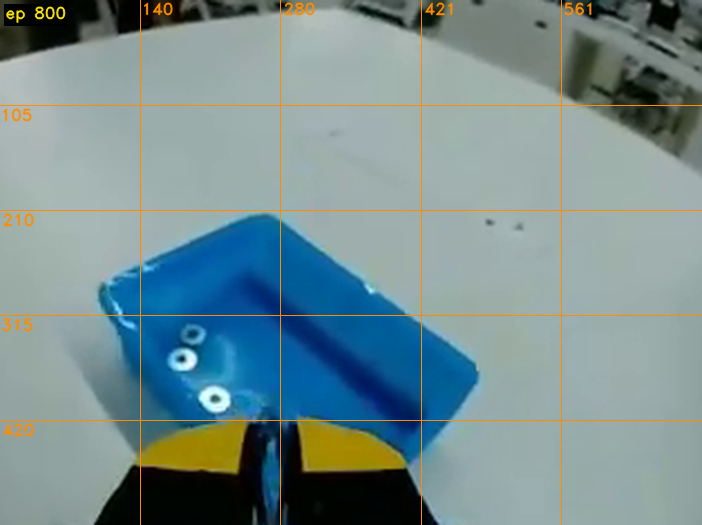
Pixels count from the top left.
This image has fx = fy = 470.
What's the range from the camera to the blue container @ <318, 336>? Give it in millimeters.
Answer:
I'd estimate 289 millimetres.
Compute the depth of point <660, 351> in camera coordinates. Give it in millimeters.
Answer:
Estimated at 342 millimetres.
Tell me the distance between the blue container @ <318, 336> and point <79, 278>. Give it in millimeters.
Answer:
I get 166 millimetres.
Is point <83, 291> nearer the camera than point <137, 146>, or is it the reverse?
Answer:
Point <83, 291> is closer to the camera.
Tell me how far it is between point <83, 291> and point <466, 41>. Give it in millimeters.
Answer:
Close to 2647 millimetres.
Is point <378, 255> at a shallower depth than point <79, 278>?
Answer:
no
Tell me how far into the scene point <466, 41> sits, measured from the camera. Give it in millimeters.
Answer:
2441 millimetres, roughly.
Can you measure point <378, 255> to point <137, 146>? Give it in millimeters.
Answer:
Around 259 millimetres, point to point.
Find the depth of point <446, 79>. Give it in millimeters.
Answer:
Roughly 748 millimetres.
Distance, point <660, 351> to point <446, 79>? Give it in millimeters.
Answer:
They're about 570 millimetres apart.
